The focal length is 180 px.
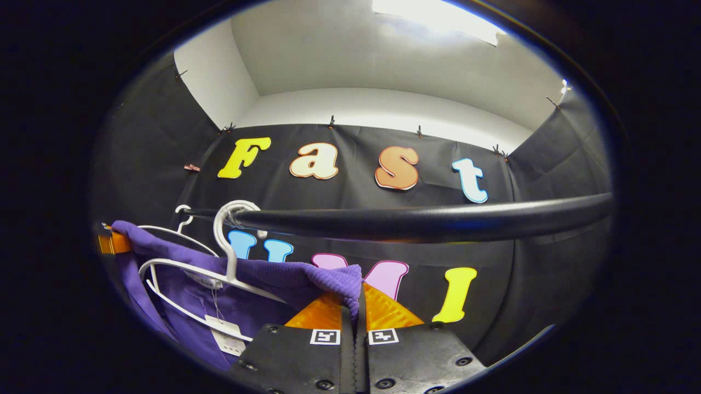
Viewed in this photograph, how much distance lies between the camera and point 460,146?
32.48 inches

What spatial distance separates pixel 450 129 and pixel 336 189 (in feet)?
3.949

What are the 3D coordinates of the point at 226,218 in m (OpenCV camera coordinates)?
(-0.121, 0.019, 0.136)

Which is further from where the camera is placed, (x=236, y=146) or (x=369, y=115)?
(x=369, y=115)

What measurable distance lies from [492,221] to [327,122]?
103.6 centimetres

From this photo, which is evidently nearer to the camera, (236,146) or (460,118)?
(236,146)

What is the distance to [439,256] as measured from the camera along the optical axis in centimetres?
55.2

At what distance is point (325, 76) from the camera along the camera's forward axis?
1.365 m

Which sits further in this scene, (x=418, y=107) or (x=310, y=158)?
(x=418, y=107)

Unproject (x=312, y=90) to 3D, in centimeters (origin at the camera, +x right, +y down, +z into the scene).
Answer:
(-42.4, -138.3, 152.1)

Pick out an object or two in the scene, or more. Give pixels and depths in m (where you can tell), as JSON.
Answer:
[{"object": "purple garment", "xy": [241, 301]}, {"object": "rail", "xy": [416, 221], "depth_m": 0.064}]

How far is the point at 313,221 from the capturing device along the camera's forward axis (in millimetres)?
86

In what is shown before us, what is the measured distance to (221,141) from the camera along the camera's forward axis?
32.89 inches

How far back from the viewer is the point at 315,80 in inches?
55.87

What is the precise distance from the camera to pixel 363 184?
0.704 meters

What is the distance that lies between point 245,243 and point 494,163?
55.31 inches

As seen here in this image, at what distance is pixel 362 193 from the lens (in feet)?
2.247

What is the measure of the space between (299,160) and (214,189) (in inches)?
19.34
